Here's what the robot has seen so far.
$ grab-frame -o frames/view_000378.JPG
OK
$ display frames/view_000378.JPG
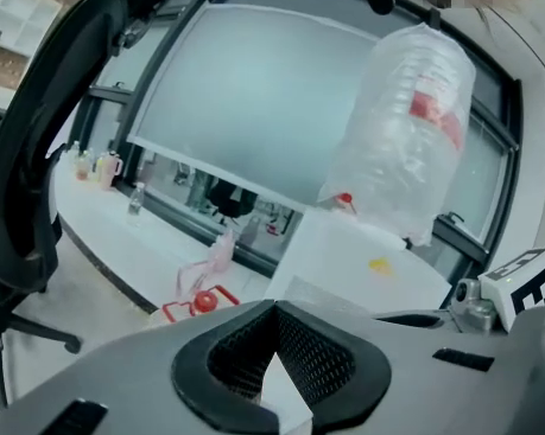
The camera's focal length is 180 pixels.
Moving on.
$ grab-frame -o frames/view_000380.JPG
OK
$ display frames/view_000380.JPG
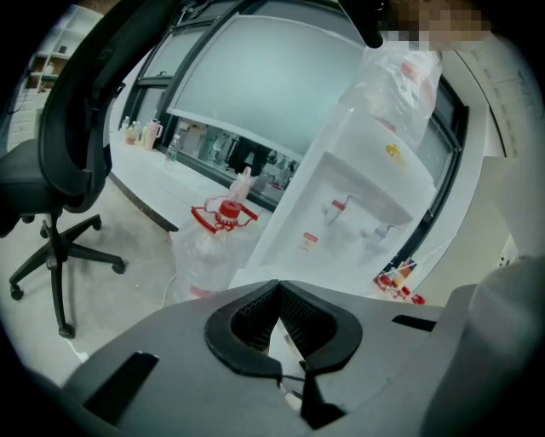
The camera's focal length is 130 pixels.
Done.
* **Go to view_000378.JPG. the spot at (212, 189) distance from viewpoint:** 107.9 centimeters
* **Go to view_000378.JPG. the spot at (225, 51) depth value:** 88.8 centimeters
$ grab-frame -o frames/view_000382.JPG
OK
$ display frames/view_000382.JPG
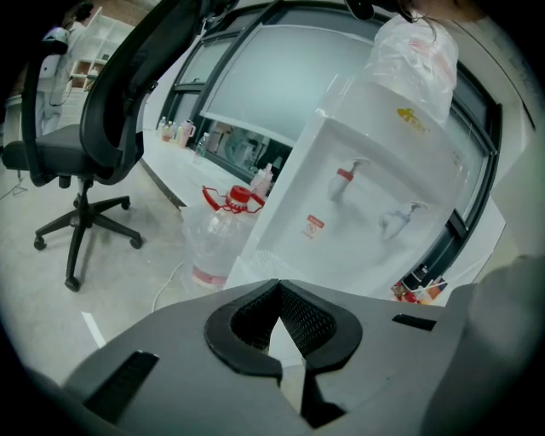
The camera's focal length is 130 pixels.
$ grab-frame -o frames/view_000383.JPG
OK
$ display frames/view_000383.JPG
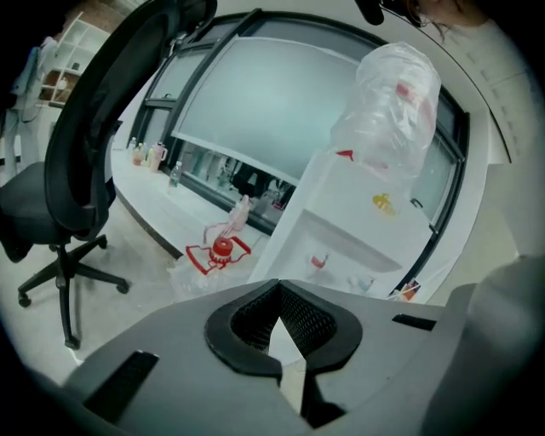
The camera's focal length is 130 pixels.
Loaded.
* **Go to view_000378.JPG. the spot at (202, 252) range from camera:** 89.7 centimeters
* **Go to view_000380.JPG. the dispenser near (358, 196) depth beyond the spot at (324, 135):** 4.8 centimeters
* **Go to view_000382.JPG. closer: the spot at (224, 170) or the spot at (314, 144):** the spot at (314, 144)
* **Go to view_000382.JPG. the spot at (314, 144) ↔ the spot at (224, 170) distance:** 93.3 centimeters
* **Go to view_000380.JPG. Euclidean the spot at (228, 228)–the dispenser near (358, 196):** 34.1 centimeters
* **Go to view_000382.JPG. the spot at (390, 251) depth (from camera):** 18.6 centimeters
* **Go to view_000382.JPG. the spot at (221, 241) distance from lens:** 33.5 centimeters
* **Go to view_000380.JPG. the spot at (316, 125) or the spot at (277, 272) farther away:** the spot at (316, 125)
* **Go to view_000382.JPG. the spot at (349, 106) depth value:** 14.4 centimeters
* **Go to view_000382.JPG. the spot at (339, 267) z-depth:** 23.6 centimeters
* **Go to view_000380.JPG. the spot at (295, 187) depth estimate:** 22.9 centimeters
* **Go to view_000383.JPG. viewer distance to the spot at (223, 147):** 90.0 centimeters
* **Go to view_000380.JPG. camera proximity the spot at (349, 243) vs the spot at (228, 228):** the spot at (349, 243)
